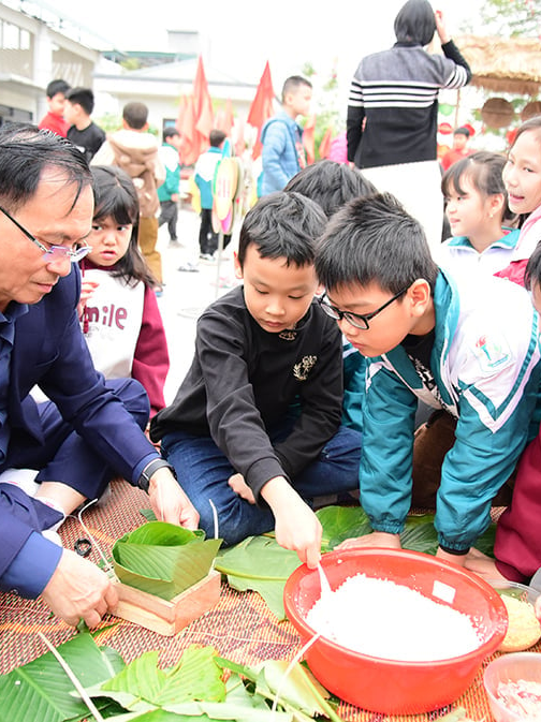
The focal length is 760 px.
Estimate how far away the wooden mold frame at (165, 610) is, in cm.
160.3
